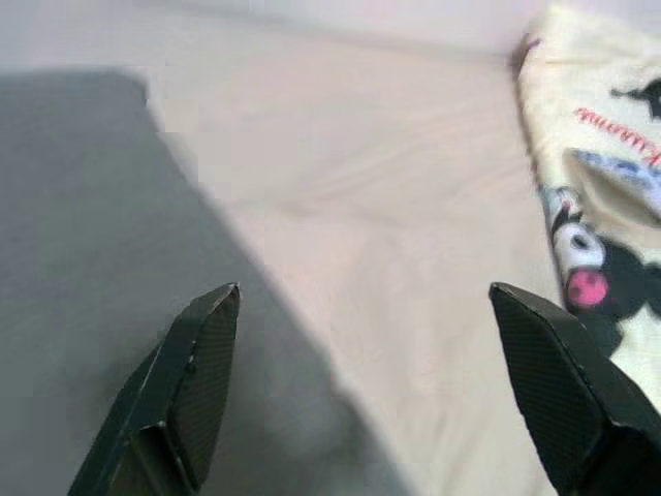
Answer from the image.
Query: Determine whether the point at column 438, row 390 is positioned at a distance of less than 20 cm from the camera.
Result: no
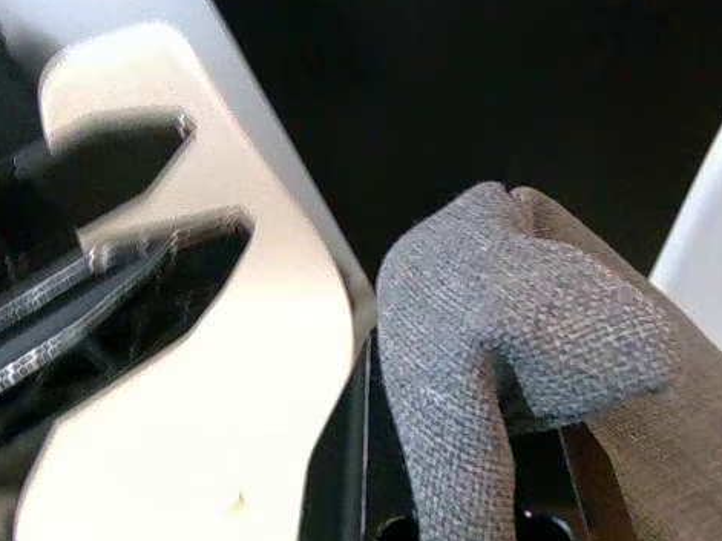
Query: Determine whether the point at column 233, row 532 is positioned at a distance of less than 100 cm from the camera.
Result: yes
